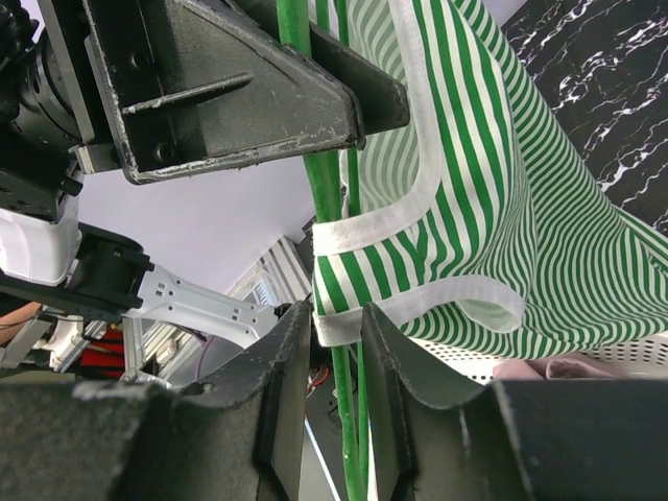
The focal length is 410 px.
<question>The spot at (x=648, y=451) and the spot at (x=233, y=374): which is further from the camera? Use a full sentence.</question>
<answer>Comparing how far the spot at (x=648, y=451) and the spot at (x=233, y=374) are from the camera, the farther is the spot at (x=233, y=374).</answer>
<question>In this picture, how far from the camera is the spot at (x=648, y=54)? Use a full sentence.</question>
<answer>The spot at (x=648, y=54) lies at roughly 23.1 inches from the camera.</answer>
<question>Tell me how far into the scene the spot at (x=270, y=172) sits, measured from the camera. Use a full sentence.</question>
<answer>From the viewpoint of this photo, the spot at (x=270, y=172) is 32.0 inches away.</answer>
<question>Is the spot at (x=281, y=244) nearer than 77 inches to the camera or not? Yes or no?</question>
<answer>yes</answer>
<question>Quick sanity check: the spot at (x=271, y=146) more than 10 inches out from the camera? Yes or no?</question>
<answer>no</answer>
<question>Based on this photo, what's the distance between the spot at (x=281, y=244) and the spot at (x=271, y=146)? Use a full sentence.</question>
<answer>The direct distance between the spot at (x=281, y=244) and the spot at (x=271, y=146) works out to 31.7 inches.</answer>
